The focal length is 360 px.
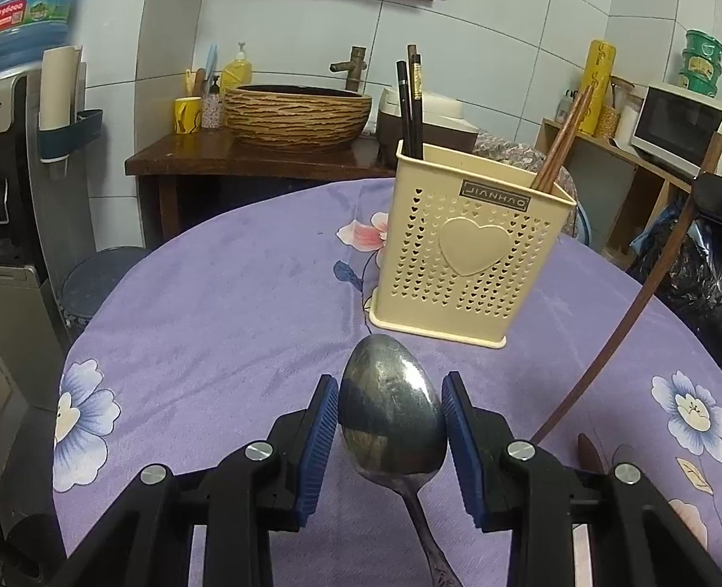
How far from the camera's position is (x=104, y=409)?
7.89 inches

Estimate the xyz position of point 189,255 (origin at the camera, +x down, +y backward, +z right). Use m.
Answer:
(-0.041, -0.368, -0.191)

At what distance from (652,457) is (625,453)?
3.8 cm

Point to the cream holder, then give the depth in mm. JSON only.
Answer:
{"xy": [473, 249], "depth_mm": 266}

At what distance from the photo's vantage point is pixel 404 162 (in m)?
0.236

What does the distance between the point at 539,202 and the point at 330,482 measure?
0.776ft

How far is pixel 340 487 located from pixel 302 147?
736mm

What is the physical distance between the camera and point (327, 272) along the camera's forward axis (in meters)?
0.379

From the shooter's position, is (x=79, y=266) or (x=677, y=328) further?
(x=79, y=266)

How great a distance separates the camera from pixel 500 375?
292 millimetres

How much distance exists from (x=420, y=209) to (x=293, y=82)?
3.327ft

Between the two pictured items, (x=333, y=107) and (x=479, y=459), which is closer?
(x=479, y=459)

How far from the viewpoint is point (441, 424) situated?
10.4 cm

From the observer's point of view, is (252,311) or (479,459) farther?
(252,311)

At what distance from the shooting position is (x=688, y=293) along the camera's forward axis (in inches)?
21.74

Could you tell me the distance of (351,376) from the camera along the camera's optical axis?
0.118m

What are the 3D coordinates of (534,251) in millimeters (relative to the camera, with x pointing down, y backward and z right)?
(-33, -259, 135)

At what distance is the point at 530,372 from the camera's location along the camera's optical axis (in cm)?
29.8
